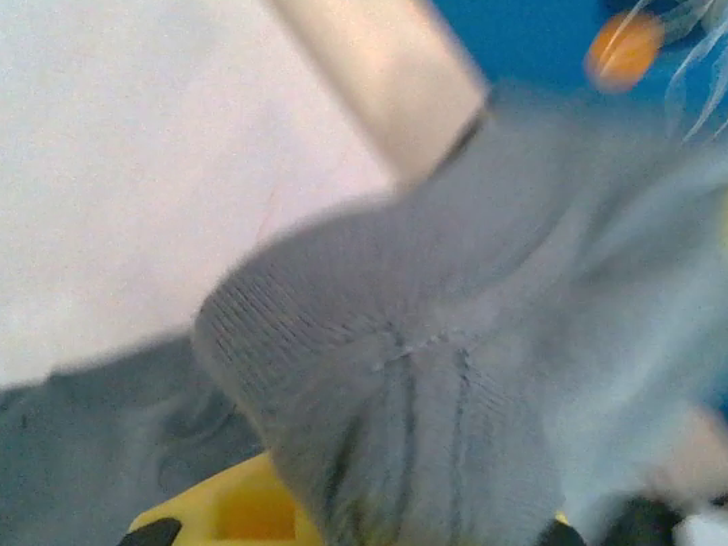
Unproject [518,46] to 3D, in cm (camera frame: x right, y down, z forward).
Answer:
(16.7, -24.5, 57.2)

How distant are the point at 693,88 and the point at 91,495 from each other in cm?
60.7

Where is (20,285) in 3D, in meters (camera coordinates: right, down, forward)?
(-0.198, 0.007, 0.295)

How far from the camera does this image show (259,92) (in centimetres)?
52.3

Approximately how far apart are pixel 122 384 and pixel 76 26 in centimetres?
28.7

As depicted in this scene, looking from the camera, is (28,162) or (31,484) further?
(28,162)

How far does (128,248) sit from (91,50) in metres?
0.172

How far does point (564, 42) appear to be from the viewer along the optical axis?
552 millimetres

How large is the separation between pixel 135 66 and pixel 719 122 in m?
0.549

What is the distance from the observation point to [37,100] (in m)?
0.349

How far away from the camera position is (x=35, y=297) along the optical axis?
298 millimetres

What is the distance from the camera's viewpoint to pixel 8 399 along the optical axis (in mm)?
267

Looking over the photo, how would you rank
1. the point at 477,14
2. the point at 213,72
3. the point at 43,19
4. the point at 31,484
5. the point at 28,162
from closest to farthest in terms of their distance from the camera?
the point at 31,484 < the point at 28,162 < the point at 43,19 < the point at 213,72 < the point at 477,14

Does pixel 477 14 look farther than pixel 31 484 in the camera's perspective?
Yes

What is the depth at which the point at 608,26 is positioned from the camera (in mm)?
530

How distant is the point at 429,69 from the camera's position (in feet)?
2.041

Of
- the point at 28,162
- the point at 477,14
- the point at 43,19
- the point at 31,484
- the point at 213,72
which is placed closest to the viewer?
the point at 31,484

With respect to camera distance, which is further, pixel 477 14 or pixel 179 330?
pixel 477 14

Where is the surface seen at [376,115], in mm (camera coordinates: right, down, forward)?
(16, -202, 677)

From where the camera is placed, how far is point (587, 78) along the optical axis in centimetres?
55.9

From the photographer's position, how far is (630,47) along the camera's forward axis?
53.1 cm

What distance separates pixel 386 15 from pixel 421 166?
18.5 cm

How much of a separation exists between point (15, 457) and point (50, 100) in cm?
24.0
